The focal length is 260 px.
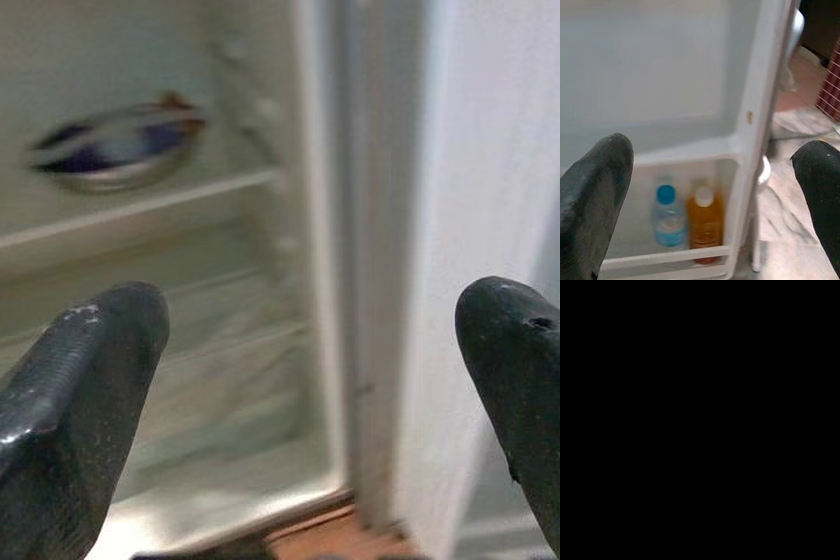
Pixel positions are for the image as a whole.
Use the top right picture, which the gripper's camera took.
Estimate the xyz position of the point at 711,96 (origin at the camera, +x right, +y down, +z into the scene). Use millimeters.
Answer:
(13, -51, 300)

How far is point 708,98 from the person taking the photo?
0.302 metres

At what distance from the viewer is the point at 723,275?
0.501m

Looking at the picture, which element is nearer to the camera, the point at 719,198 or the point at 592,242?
the point at 592,242

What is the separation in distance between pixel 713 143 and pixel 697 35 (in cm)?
12.2

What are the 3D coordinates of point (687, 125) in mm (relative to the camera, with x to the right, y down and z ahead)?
(-16, -18, 319)

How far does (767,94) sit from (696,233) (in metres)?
0.309

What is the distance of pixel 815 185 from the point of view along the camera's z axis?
89 millimetres

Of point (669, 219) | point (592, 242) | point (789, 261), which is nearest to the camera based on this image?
point (592, 242)

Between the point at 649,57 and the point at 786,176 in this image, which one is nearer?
the point at 649,57

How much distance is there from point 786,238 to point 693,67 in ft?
2.557

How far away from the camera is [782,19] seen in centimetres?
19.6

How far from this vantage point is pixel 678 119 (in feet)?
1.039

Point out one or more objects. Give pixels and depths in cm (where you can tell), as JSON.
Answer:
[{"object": "water bottle", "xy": [667, 219]}, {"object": "orange drink bottle", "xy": [704, 222], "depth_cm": 44.6}]

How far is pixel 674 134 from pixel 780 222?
0.735 metres

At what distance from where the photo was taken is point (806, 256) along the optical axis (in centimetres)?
82.9

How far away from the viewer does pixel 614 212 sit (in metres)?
0.083

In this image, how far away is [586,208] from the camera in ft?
0.201
